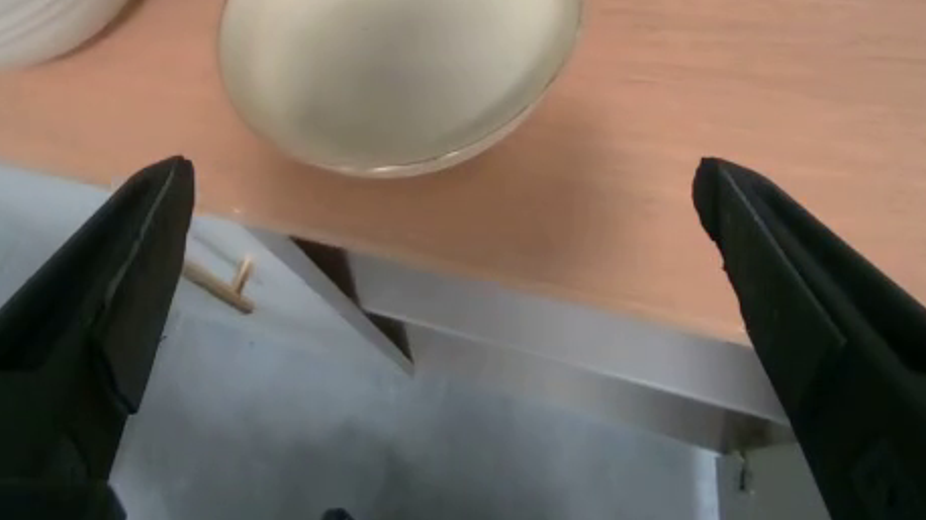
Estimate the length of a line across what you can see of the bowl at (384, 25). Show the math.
True span ≈ 16.4 cm
Endpoints: (221, 25), (579, 25)
Span in pixels = 579 - 221 = 358 px
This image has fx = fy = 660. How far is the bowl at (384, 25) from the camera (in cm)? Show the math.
Depth = focal length * true span / span in pixels = 660 * 16.4 / 358 = 30.2 cm
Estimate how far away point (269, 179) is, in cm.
29.1
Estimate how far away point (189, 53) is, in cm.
33.7
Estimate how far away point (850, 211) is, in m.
0.237
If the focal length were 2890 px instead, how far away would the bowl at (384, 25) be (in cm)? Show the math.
Depth = focal length * true span / span in pixels = 2890 * 16.4 / 358 = 132.4 cm
